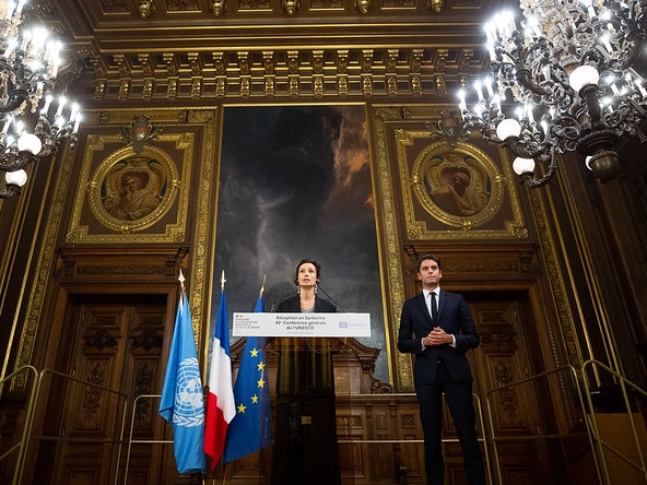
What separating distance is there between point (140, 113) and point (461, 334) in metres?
7.34

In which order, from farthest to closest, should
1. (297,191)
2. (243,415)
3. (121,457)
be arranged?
(297,191), (121,457), (243,415)

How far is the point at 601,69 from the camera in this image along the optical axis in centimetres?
425

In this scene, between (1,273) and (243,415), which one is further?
(1,273)

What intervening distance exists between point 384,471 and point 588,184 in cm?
511

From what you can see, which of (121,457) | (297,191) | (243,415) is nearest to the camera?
(243,415)

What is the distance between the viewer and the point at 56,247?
282 inches

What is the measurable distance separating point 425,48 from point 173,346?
6840 millimetres

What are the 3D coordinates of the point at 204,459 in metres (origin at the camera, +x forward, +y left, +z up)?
(4.78, 1.25, -2.27)

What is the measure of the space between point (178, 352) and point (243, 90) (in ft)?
17.5

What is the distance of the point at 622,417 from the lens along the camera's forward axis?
5.38 meters

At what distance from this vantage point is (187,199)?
7645mm

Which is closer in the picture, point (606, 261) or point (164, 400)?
point (164, 400)

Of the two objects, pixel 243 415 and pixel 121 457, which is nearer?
pixel 243 415

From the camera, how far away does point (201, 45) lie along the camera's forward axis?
838cm

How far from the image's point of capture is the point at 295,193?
306 inches

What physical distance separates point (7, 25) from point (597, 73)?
541cm

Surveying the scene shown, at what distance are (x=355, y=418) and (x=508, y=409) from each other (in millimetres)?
2388

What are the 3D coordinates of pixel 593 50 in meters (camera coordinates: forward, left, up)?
(4.20, -2.32, 1.65)

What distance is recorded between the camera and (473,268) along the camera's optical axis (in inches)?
292

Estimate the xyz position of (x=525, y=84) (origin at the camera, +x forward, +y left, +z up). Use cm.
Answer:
(462, -192, 151)

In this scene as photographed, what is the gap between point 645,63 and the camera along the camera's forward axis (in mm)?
6158

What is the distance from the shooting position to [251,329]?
2470mm
